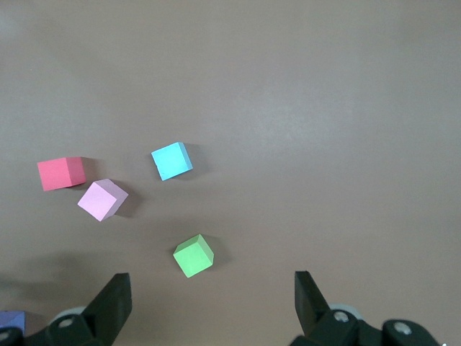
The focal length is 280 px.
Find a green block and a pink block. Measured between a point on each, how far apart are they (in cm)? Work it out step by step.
Green block: at (194, 256), depth ≈ 57.4 cm
Pink block: at (104, 197), depth ≈ 56.0 cm
Gap in the image plane ≈ 21.7 cm
Depth gap = 57.4 − 56.0 = 1.4 cm
Total distance = √(gap in the image plane² + depth gap²) = √(21.7² + 1.4²) = 21.7 cm
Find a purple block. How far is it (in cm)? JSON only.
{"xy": [18, 316], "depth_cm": 63.6}
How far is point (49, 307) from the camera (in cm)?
64.9
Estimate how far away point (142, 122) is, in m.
0.61
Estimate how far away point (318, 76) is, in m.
0.60
